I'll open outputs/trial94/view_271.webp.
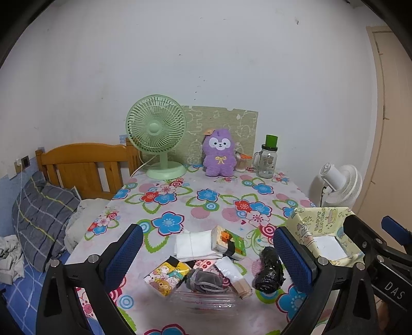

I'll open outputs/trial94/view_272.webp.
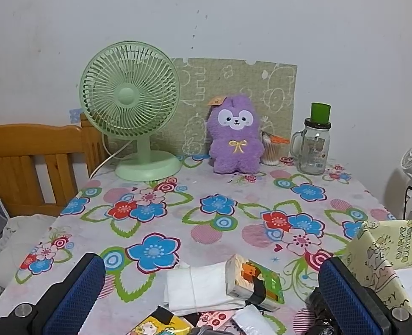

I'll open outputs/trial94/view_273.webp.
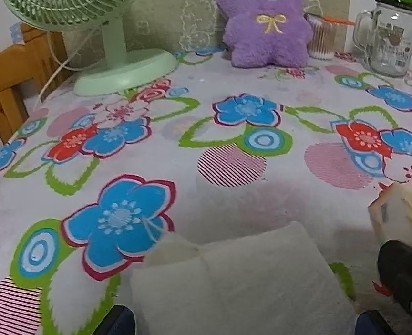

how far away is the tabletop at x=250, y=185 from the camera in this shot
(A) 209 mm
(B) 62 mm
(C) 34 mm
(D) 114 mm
A
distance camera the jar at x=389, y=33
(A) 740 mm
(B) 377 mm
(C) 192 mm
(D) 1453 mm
B
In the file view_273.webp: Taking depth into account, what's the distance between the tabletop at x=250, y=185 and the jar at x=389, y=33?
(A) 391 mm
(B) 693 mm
A
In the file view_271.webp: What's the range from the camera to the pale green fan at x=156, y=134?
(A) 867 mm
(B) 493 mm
B
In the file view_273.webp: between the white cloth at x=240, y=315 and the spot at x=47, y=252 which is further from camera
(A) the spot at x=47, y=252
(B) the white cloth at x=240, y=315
A
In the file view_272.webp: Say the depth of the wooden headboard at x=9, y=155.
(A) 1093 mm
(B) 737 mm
B
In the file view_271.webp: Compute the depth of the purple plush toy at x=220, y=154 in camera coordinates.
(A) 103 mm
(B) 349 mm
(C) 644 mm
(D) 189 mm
C
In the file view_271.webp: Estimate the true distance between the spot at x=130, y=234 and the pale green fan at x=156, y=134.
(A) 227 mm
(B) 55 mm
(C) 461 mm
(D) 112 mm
C
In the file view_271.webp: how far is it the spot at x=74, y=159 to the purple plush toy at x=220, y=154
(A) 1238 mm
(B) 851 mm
B
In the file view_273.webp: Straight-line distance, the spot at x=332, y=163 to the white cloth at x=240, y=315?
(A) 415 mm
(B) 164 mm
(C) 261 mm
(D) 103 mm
B
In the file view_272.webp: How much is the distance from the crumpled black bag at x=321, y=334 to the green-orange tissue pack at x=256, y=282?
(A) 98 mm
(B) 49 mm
A
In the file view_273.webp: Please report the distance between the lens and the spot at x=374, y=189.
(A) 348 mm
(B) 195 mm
B
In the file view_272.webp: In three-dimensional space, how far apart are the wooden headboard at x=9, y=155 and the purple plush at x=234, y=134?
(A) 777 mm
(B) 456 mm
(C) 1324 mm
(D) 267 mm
A
